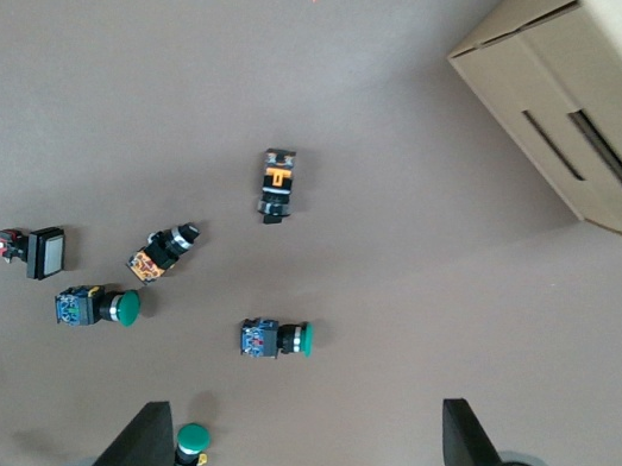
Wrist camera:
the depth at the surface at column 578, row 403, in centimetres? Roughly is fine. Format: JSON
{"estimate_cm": 56}
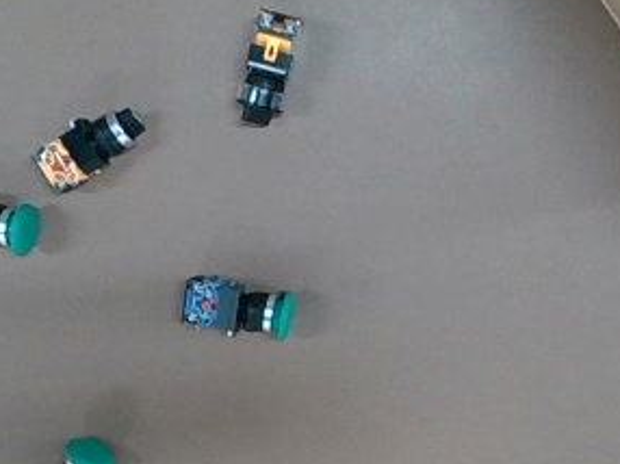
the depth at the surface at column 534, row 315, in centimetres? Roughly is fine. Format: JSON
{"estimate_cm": 63}
